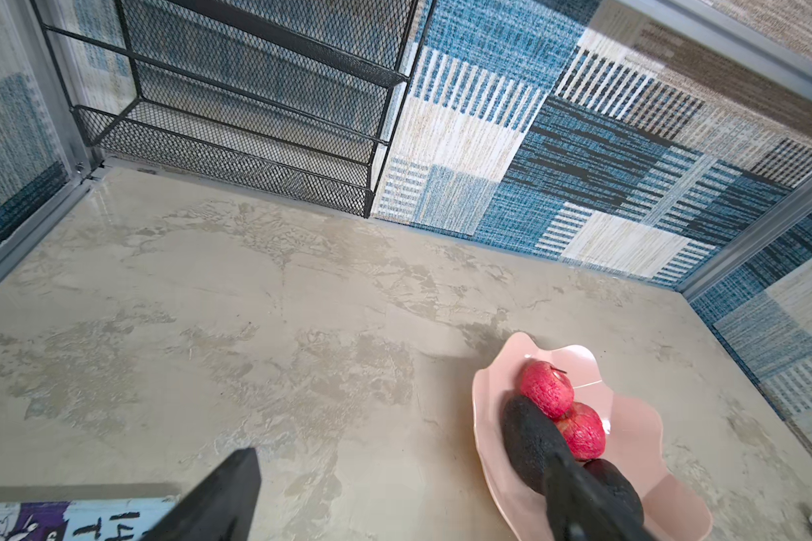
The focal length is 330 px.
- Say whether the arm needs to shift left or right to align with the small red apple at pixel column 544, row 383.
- Right, that's it.
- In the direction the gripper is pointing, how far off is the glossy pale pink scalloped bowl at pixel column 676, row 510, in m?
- The glossy pale pink scalloped bowl at pixel column 676, row 510 is 0.137 metres ahead.
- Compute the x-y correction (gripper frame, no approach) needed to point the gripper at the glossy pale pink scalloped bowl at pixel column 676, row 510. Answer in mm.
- The alignment correction needed for the glossy pale pink scalloped bowl at pixel column 676, row 510 in the tool frame is 282 millimetres to the right and 257 millimetres down.
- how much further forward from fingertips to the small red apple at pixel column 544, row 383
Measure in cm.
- I'd say 21.6 centimetres.
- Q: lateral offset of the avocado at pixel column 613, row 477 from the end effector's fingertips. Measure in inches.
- It comes to 8.3 inches to the right.
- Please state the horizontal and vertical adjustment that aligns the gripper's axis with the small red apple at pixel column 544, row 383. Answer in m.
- To line the gripper up with the small red apple at pixel column 544, row 383 in its own frame, it should move 0.164 metres to the right and 0.172 metres down.
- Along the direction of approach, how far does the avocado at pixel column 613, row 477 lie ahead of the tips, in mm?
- Estimated 142 millimetres.
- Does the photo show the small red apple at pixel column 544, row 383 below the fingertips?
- No.
